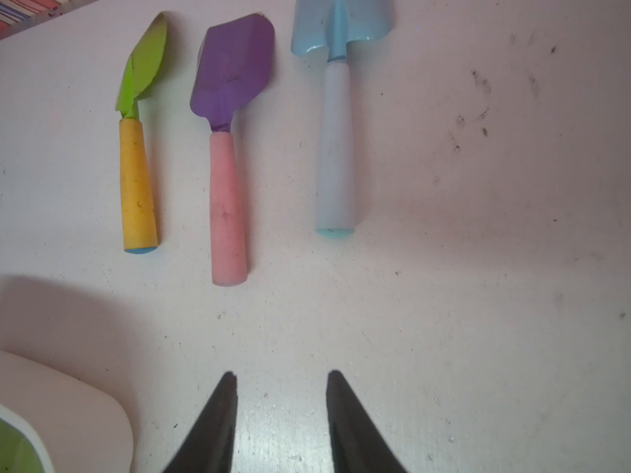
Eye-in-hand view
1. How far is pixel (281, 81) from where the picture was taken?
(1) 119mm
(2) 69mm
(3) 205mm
3
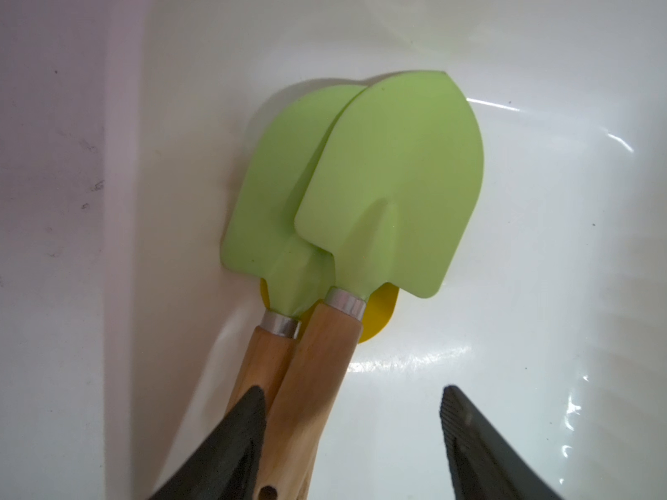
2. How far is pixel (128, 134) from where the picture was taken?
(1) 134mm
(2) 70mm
1
